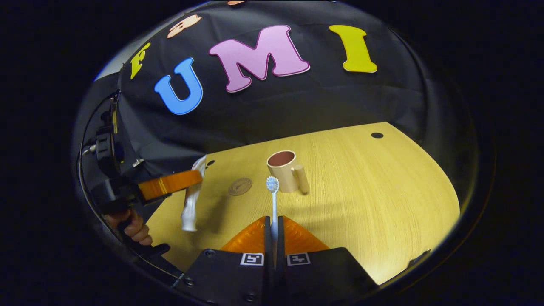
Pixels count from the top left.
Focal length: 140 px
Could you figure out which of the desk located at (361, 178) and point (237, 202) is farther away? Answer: Point (237, 202).
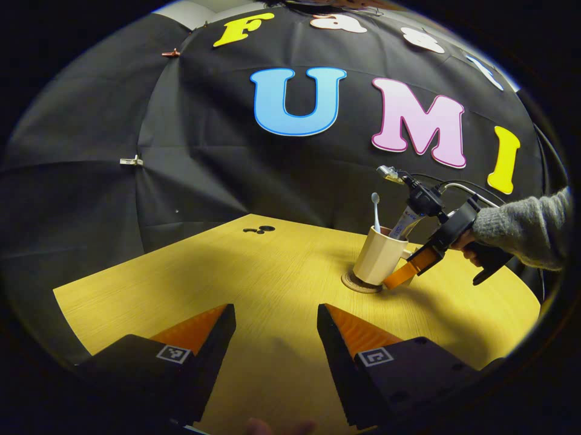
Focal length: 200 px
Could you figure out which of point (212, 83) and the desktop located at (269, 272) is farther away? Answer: Point (212, 83).
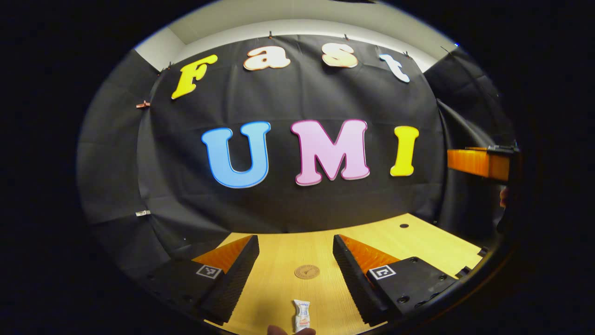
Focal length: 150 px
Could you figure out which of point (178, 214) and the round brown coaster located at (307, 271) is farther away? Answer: Point (178, 214).
